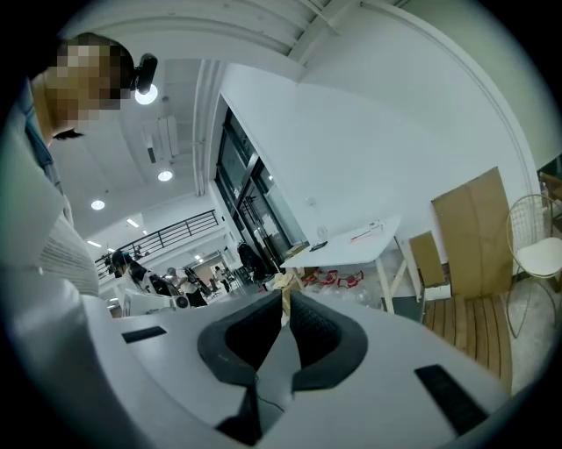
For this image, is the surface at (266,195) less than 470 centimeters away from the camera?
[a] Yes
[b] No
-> [a]
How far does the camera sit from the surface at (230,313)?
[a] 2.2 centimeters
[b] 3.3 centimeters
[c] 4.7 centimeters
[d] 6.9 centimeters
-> [d]
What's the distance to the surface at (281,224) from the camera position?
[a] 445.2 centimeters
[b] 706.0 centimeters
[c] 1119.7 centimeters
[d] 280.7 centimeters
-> [d]
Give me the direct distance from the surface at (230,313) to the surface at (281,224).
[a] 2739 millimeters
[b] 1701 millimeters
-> [a]
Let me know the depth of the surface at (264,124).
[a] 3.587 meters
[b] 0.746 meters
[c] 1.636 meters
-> [c]
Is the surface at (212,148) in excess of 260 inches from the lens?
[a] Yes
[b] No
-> [b]
